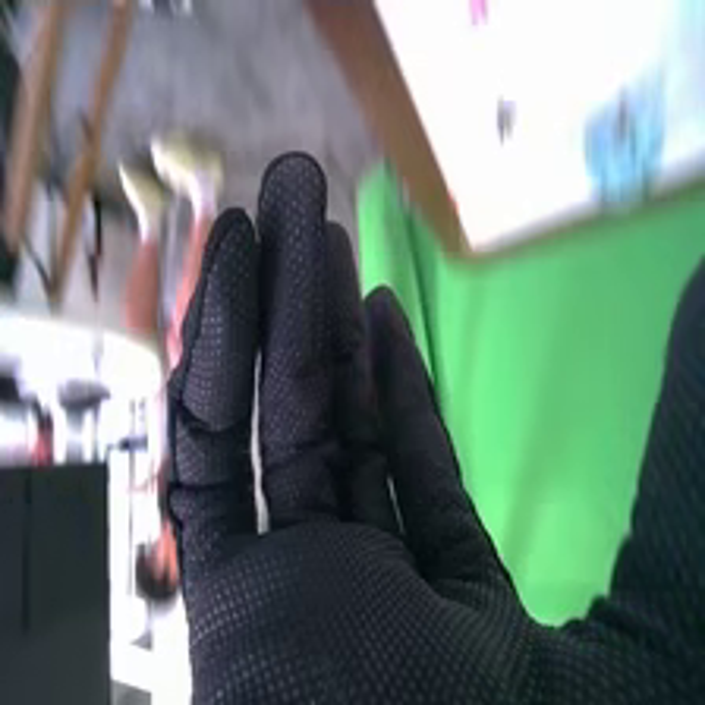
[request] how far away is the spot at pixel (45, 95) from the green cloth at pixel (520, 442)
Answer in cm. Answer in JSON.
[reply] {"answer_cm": 123.2}
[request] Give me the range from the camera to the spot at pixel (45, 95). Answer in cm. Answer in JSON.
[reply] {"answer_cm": 53.9}
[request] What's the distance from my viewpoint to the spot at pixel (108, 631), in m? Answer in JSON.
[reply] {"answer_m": 0.596}
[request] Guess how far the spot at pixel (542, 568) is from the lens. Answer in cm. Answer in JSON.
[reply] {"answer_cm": 106.6}
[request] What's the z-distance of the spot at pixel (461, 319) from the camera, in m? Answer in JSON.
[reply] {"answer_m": 1.281}
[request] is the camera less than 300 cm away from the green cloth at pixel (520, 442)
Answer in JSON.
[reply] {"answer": true}
